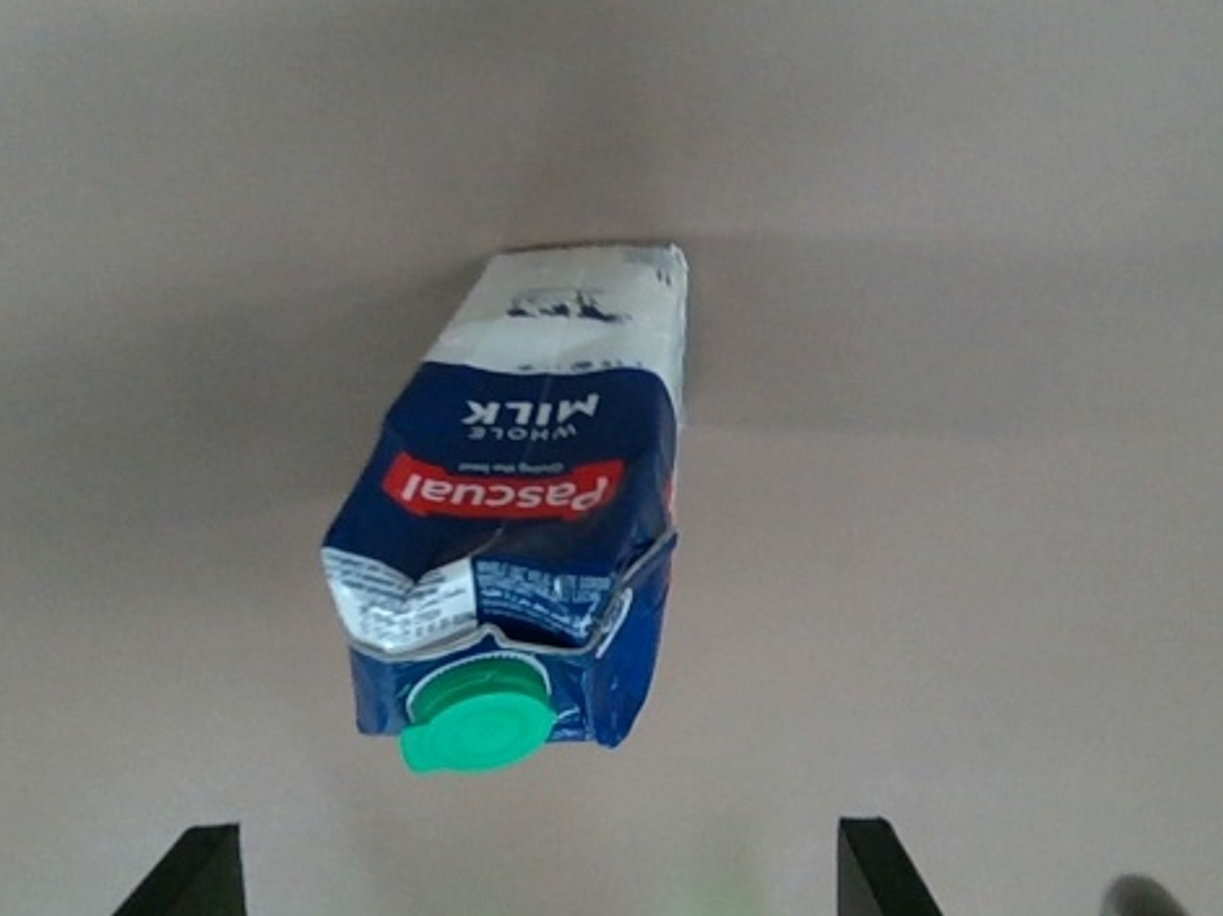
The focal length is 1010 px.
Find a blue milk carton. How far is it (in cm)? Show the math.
Position in the image: (500, 542)
Endpoints: (346, 500), (669, 514)
Span in pixels = √((669 − 346)² + (514 − 500)²) = 323 px
Real span ≈ 7.4 cm
Distance from the camera = focal length × real span ÷ span in pixels = 1010 × 7.4 ÷ 323 = 23.1 cm
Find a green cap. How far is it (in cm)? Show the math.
Position in the image: (482, 714)
Endpoints: (402, 741), (548, 692)
Span in pixels = √((548 − 402)² + (741 − 692)²) = 154 px
Real span ≈ 3.4 cm
Distance from the camera = focal length × real span ÷ span in pixels = 1010 × 3.4 ÷ 154 = 22.3 cm
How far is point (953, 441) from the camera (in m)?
0.406
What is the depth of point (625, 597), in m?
0.226
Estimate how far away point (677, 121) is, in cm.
35.0
